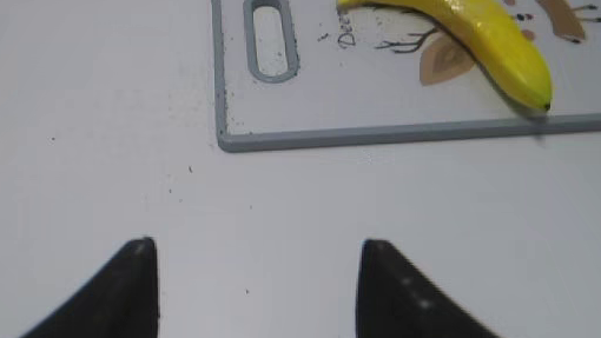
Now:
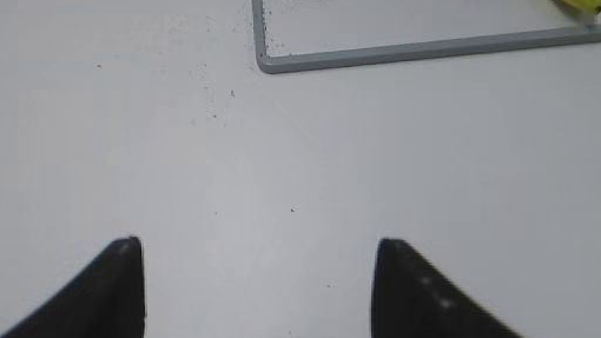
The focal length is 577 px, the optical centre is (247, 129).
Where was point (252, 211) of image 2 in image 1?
[203, 289]
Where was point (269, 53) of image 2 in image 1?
[229, 131]
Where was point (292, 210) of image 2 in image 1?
[247, 289]
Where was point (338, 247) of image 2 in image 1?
[295, 331]
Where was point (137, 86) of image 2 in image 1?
[90, 158]
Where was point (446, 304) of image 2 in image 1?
on the gripper
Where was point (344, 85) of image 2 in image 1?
[304, 164]
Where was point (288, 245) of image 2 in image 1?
[240, 328]
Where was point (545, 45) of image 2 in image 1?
[499, 134]
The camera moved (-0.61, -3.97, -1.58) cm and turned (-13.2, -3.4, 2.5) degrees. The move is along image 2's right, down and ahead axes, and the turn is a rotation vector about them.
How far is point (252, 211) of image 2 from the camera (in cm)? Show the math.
Match in image 1: (203, 289)
Lens distortion: small
Without the rotation = (203, 289) rotated by (13.2, 3.4, -2.5) degrees = (242, 153)
Shift in y = 153 - 211 = -58 px
Pixels from centre = 153 - 129 = 24 px
Depth = (focal length * move down - pixels from centre * move ahead) / shift = (577 * (-3.97) - 24 * (-1.58)) / (-58) = (-2290.69 - (-37.92)) / (-58) = -2252.77 / (-58) = 38.8 cm
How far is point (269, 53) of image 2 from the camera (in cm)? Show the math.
Match in image 1: (229, 131)
Lens distortion: small
Without the rotation = (229, 131) rotated by (13.2, 3.4, -2.5) degrees = (261, -4)
Shift in y = -4 - 53 = -57 px
Pixels from centre = -4 - 129 = -133 px
Depth = (focal length * move down - pixels from centre * move ahead) / shift = (577 * (-3.97) - (-133) * (-1.58)) / (-57) = (-2290.69 - 210.14) / (-57) = -2500.83 / (-57) = 43.9 cm
